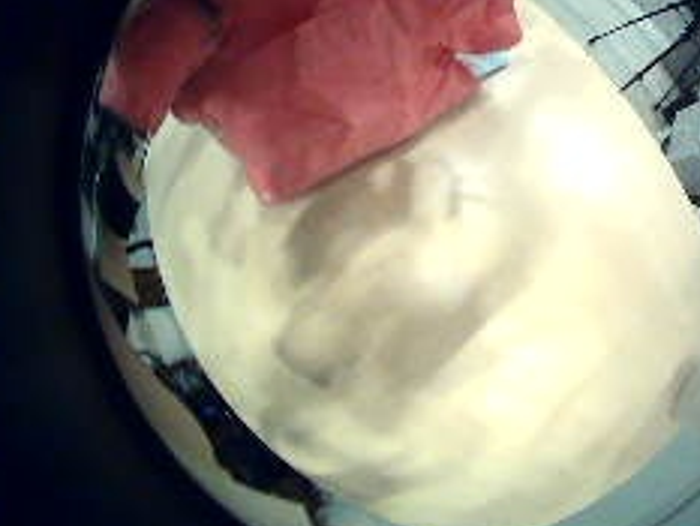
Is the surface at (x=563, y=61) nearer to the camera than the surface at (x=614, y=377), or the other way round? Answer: the surface at (x=563, y=61)
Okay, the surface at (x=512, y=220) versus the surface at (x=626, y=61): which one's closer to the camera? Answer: the surface at (x=512, y=220)
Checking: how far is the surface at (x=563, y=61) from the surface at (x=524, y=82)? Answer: approx. 7 centimeters
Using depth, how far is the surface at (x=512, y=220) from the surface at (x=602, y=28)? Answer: approx. 183 centimeters
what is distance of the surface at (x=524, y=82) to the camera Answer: approx. 13 centimeters
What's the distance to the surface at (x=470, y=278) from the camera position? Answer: approx. 19 centimeters
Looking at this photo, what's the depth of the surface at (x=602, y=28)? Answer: approx. 23 centimeters
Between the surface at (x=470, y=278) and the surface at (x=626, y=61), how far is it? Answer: approx. 176 centimeters
